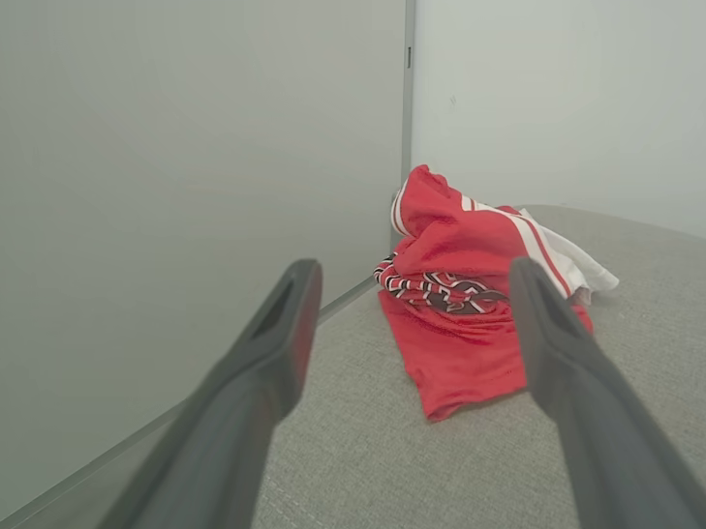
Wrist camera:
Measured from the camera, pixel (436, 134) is 89 centimeters away.
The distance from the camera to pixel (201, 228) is 65 centimeters.
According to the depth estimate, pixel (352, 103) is 79 centimeters from the camera.
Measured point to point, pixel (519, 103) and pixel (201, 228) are 53 centimeters apart.
